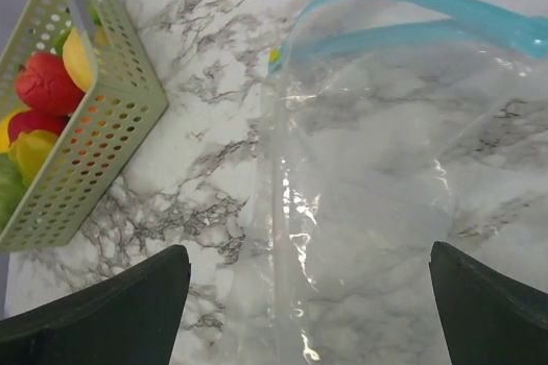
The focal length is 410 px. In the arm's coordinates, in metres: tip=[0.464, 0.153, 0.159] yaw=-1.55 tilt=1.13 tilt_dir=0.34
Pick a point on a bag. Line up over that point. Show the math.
Bag: pixel (390, 70)
Where the gripper would land: (438, 256)
Gap right in the picture ≈ -0.025 m
Gap up in the picture ≈ 0.134 m
Picture right, in the arm's axes = (cos(yaw), sin(yaw)) = (cos(-1.55), sin(-1.55)) = (0.021, -1.000)
Picture up, in the arm's axes = (-sin(yaw), cos(yaw)) = (1.000, 0.021)
Move = gap right × picture right + gap up × picture up = -0.025 × (0.021, -1.000) + 0.134 × (1.000, 0.021) = (0.133, 0.028) m
Target = tip + move = (0.464, 0.153) + (0.133, 0.028) = (0.597, 0.181) m
Length of the move = √(0.133² + 0.028²) = 0.136 m
Already lined up (within 0.02 m)? 0.136 ≥ 0.02, so no
